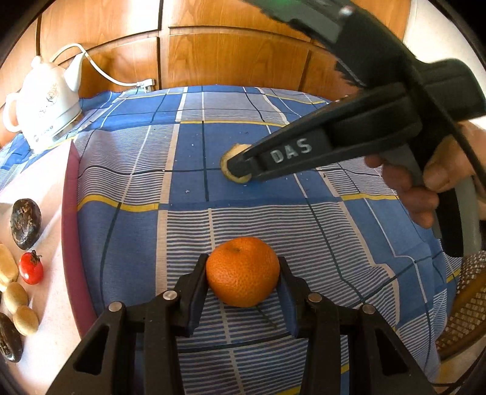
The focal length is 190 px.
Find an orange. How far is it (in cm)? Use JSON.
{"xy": [242, 268], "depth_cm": 8.8}
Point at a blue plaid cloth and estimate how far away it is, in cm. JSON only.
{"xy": [157, 202], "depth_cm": 14.8}
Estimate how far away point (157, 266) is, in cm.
11.4
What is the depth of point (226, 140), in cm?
22.2
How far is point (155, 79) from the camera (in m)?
0.34
